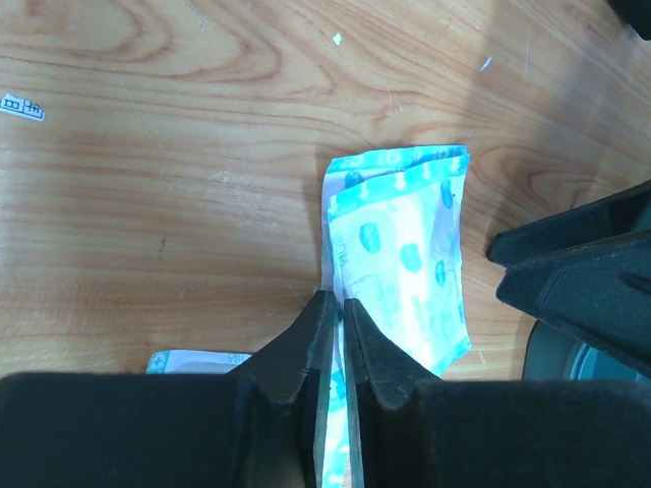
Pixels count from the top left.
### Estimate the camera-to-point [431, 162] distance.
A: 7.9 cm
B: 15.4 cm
B

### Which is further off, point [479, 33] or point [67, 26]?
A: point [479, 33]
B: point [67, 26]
A

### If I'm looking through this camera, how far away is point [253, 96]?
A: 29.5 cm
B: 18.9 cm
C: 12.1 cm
C

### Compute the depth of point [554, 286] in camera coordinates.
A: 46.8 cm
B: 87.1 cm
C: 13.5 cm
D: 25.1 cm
C

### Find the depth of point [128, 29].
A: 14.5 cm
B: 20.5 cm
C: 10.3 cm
C

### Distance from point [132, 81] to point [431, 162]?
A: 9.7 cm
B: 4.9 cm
A

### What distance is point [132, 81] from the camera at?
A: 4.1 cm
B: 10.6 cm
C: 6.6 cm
B

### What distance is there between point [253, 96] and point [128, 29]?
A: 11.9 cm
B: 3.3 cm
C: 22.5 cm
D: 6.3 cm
B

